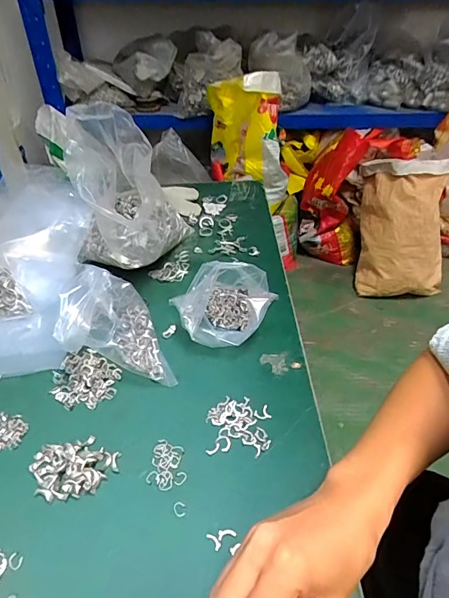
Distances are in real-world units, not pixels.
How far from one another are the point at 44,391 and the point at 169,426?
150 millimetres

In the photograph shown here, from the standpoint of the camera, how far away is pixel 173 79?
1.845 m

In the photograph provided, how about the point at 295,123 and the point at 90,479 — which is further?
the point at 295,123

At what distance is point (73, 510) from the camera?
1.152 ft

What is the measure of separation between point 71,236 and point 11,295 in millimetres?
146

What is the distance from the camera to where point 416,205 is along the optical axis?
1494 millimetres

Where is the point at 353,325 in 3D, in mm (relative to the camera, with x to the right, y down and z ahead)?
(511, 107, 1609)

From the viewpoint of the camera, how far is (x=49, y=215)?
65.8 cm

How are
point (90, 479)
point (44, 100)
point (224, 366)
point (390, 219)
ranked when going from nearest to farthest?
1. point (90, 479)
2. point (224, 366)
3. point (390, 219)
4. point (44, 100)

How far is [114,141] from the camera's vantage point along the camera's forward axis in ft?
1.594

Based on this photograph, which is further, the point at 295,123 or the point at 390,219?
the point at 295,123

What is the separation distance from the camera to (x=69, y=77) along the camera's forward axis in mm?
1686

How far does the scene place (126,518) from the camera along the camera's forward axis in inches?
13.67

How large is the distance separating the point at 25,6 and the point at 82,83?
311 mm

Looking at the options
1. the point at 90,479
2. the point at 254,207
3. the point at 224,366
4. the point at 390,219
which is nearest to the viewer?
the point at 90,479

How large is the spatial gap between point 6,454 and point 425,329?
1528mm

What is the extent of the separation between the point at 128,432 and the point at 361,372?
1152mm

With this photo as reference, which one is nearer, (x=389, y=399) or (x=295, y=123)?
(x=389, y=399)

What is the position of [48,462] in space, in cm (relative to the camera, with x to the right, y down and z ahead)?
(-16.5, 15.4, 38.0)

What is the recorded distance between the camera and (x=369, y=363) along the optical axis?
1.450 metres

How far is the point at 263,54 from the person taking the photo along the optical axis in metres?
1.806

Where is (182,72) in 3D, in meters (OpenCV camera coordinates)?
(-0.188, -1.012, 1.814)

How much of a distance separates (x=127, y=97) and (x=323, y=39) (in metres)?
0.907
